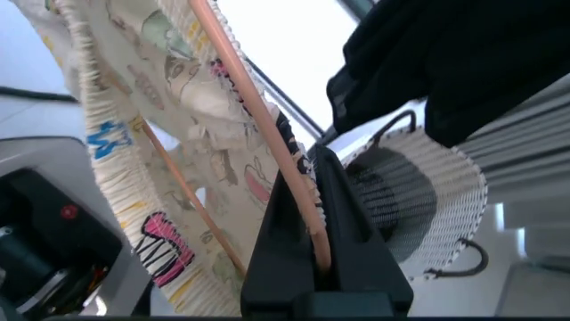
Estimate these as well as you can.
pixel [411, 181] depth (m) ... 1.01
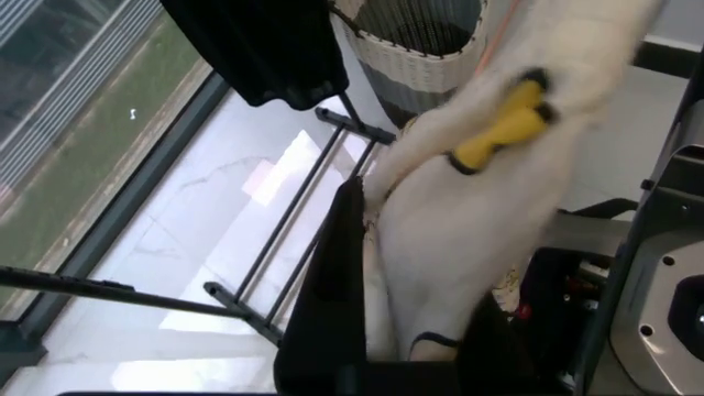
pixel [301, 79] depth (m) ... 0.95
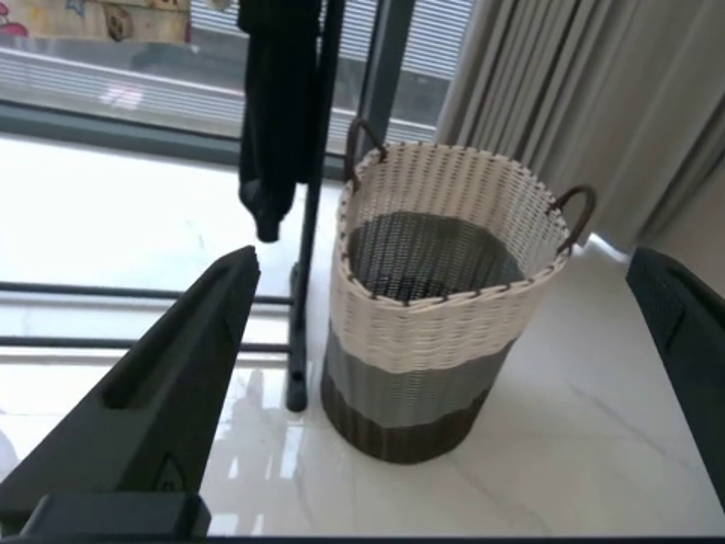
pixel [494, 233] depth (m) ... 1.03
